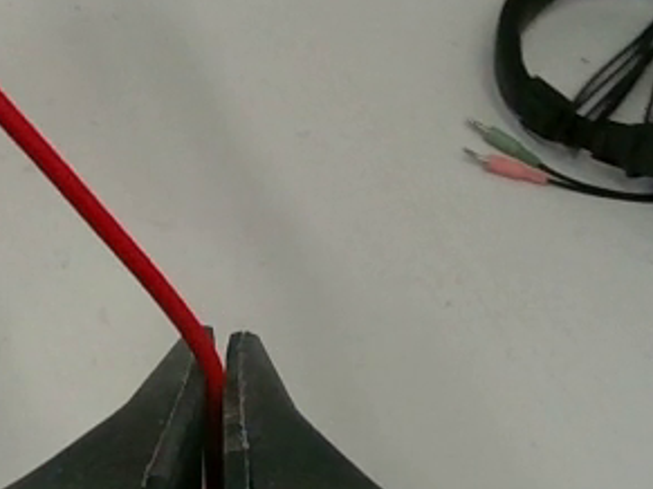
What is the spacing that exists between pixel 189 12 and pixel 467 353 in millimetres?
274

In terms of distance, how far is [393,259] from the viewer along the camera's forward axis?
17.90 inches

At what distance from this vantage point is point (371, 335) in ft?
1.41

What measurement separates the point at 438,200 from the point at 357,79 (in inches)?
3.76

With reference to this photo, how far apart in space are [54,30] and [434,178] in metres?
0.25

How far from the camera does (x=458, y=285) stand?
44.9 centimetres

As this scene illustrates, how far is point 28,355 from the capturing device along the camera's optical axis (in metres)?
0.41

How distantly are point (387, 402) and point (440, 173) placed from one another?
14.0 centimetres

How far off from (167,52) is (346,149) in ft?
0.42

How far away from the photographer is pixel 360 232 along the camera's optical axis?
0.46 m

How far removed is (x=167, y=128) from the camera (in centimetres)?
49.1

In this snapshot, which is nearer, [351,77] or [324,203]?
[324,203]

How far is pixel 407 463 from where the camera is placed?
0.40m

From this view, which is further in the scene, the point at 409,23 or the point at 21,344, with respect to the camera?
the point at 409,23

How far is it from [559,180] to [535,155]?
2.0 cm

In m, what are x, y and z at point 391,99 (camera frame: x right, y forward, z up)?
(0.037, 0.514, 0.084)

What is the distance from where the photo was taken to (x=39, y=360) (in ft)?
1.34

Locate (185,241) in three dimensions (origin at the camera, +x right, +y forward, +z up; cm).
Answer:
(-7.3, 45.1, 0.2)

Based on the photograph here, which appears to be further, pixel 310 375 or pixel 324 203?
pixel 324 203

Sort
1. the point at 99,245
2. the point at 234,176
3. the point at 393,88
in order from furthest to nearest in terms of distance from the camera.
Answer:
the point at 393,88 > the point at 234,176 > the point at 99,245

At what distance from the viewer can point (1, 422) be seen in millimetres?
390

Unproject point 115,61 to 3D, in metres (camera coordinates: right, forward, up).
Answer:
(-0.126, 0.517, 0.109)

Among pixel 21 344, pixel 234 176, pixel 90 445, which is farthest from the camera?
pixel 234 176
